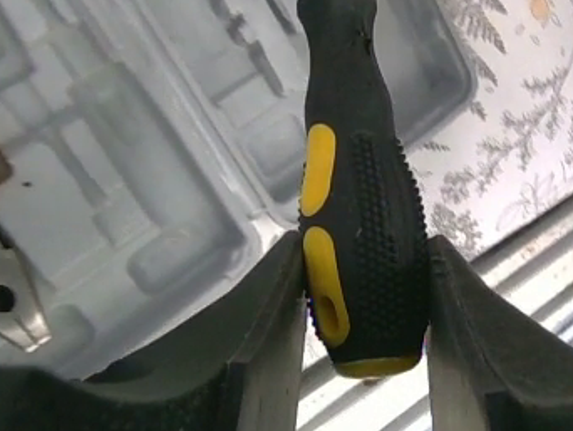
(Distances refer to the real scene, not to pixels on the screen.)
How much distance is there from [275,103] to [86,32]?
76mm

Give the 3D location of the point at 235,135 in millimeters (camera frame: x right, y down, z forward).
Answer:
(-20, -33, 267)

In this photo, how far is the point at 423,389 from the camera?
33.9 centimetres

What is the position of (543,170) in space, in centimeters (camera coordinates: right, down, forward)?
(14.5, -2.5, 35.2)

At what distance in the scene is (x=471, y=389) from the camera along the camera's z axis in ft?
0.215

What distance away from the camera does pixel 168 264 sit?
0.276 m

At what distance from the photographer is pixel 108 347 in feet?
0.866

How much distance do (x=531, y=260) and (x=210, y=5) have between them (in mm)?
224

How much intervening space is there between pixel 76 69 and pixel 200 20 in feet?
0.168

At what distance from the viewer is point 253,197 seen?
0.267m

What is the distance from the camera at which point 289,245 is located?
0.448 ft

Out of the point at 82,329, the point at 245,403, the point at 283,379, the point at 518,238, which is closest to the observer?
the point at 245,403

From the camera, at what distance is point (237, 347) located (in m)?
0.087

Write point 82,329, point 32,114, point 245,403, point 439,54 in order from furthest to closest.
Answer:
point 439,54 → point 82,329 → point 32,114 → point 245,403

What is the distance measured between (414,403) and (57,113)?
220 millimetres

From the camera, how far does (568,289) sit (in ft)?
1.220

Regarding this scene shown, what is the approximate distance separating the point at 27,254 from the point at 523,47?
0.259 meters

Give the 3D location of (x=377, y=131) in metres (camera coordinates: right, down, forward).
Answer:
(0.018, -0.017, 0.130)

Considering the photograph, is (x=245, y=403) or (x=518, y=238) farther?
(x=518, y=238)

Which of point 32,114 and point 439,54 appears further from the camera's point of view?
point 439,54

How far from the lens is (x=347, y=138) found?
0.422 feet

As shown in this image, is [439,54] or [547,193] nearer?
[439,54]

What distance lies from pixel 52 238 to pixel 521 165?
0.777 feet
